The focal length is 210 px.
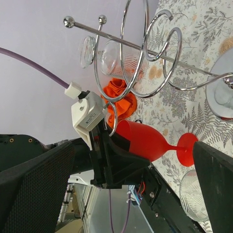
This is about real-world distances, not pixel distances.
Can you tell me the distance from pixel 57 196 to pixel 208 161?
0.286ft

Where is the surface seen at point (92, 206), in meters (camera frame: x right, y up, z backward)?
(-0.108, -0.409, -0.964)

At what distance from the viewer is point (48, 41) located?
696mm

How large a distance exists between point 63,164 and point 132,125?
0.28m

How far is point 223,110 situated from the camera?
360 mm

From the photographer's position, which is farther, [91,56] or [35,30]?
[35,30]

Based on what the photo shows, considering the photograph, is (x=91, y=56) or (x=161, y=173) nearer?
(x=91, y=56)

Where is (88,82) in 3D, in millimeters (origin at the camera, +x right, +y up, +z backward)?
(-100, 123, -783)

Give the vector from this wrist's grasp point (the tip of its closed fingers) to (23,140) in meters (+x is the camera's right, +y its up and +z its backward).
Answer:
(-0.129, -0.010, -0.125)

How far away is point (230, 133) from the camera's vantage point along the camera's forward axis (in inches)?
14.32

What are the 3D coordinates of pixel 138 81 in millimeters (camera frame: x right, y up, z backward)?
(78, 123, -742)

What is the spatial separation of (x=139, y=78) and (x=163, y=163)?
12.78 inches

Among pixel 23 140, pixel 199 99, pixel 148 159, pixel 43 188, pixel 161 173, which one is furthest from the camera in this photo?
pixel 161 173

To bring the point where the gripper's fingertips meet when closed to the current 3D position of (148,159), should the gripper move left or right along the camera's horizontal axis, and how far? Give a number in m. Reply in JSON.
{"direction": "right", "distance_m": 0.052}

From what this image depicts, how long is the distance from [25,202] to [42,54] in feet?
2.27

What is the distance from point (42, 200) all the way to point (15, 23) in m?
0.69

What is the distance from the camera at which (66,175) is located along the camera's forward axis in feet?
0.44

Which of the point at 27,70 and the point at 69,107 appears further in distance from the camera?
the point at 69,107

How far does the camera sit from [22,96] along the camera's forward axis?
740 mm

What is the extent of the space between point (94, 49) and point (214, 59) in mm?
257

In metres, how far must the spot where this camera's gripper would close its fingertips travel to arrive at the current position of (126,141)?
0.24

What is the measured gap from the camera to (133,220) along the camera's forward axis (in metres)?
0.62

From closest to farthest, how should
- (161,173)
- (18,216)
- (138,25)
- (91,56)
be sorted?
(18,216) < (91,56) < (161,173) < (138,25)

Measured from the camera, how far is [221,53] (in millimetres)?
414

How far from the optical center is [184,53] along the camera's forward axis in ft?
1.72

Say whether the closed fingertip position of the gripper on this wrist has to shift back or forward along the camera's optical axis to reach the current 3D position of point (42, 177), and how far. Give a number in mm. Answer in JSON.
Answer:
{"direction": "back", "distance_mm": 47}

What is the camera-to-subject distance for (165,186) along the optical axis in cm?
50.8
